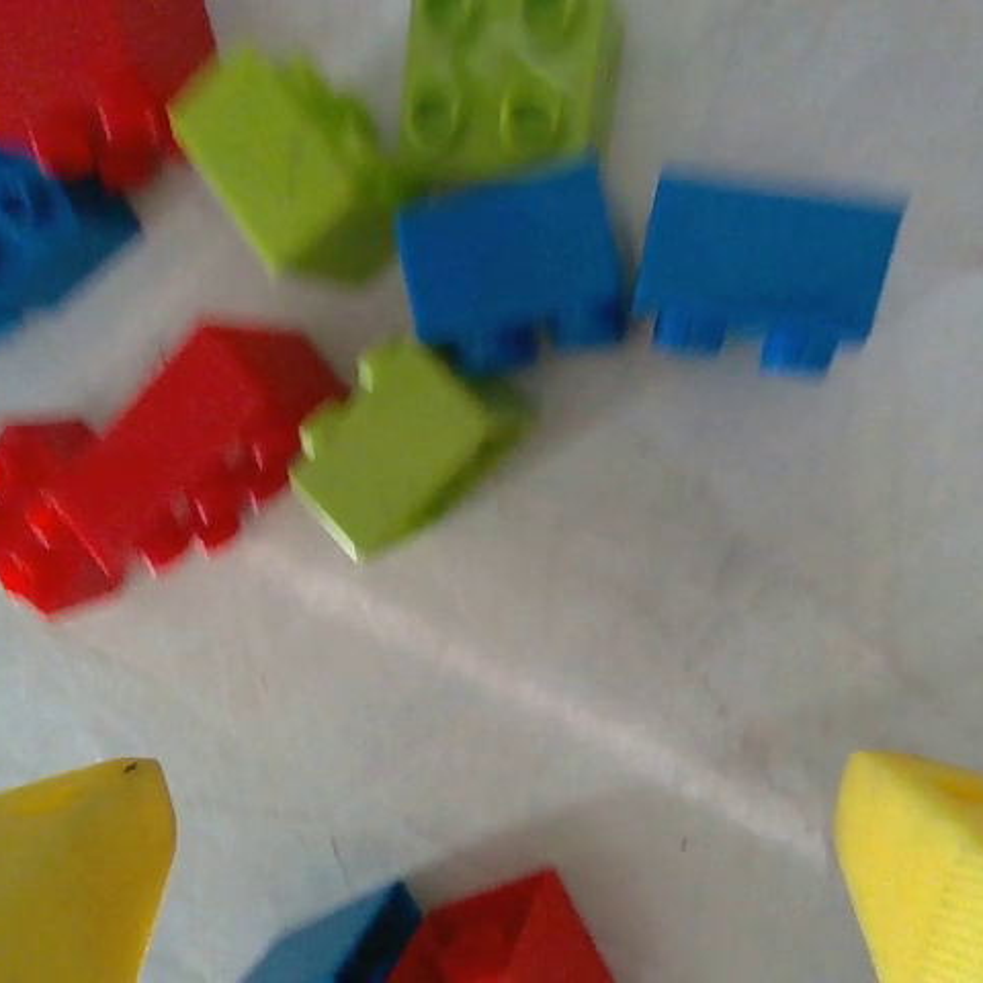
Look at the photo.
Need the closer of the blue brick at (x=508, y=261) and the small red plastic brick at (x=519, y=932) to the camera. Between the blue brick at (x=508, y=261) and the small red plastic brick at (x=519, y=932), the one more in the foreground is the blue brick.
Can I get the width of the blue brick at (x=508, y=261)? Width-wise, the blue brick at (x=508, y=261) comes in at 3.1 centimetres.
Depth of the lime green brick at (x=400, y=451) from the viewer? Measured from the camera, the lime green brick at (x=400, y=451) is 12.5 centimetres away.
